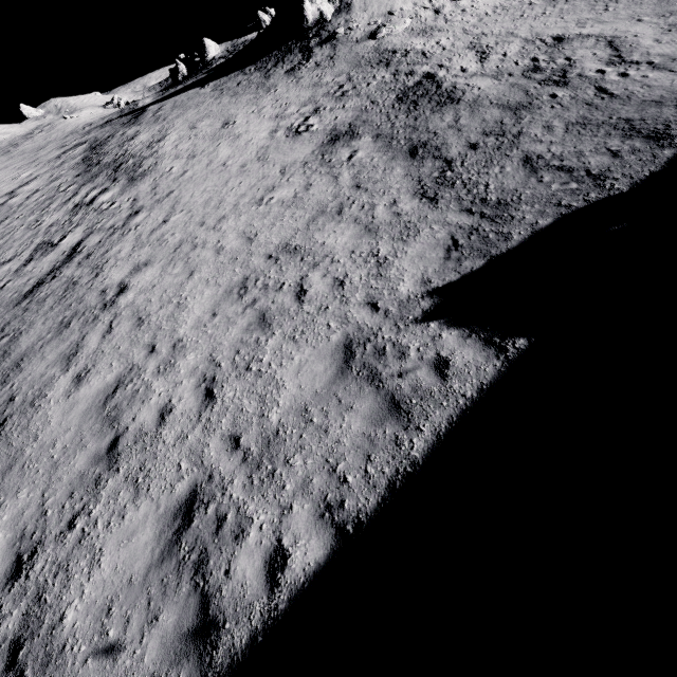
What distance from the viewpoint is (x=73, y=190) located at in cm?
1834

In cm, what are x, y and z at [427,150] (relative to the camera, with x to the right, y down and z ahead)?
(321, -675, 1216)

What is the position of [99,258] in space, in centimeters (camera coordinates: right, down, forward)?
(-898, -301, 1275)

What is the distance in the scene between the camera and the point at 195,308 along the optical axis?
945 cm

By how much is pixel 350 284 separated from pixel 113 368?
6.43m

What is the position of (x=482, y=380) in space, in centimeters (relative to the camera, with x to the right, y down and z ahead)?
(247, 72, 580)

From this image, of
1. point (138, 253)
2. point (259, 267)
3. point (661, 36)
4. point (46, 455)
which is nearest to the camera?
point (46, 455)

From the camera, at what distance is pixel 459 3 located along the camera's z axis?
23.2 meters

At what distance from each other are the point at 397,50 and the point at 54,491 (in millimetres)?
26657

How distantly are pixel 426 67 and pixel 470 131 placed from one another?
888 centimetres

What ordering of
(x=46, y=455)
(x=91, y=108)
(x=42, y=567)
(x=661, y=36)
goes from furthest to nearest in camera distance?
(x=91, y=108), (x=661, y=36), (x=46, y=455), (x=42, y=567)

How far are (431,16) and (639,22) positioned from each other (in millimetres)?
13395

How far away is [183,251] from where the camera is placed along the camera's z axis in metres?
11.6

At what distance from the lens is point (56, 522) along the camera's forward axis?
20.4 feet

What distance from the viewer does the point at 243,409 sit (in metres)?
6.86

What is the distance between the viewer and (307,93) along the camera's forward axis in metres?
19.7

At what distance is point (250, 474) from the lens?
591 centimetres

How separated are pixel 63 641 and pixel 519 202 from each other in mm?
12474

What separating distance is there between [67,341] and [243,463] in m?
7.60

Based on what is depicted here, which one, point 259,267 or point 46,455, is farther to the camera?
point 259,267

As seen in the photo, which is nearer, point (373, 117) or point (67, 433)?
point (67, 433)

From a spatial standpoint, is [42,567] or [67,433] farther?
[67,433]

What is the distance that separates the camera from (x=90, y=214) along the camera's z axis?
51.7 ft
